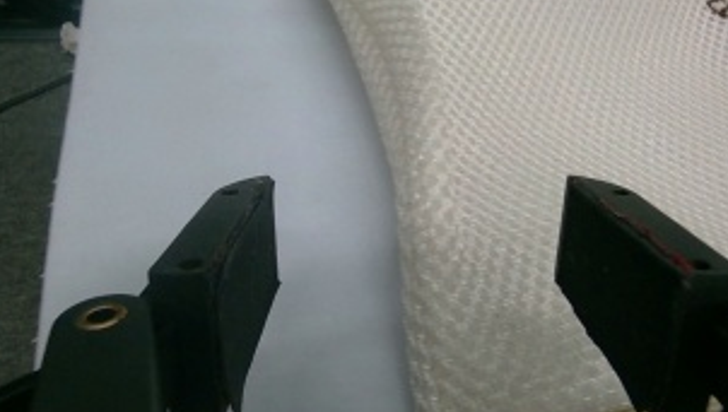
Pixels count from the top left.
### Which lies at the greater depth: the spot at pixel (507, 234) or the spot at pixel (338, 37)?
spot at pixel (338, 37)

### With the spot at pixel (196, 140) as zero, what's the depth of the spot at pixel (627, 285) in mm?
-75

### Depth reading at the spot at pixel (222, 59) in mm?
176

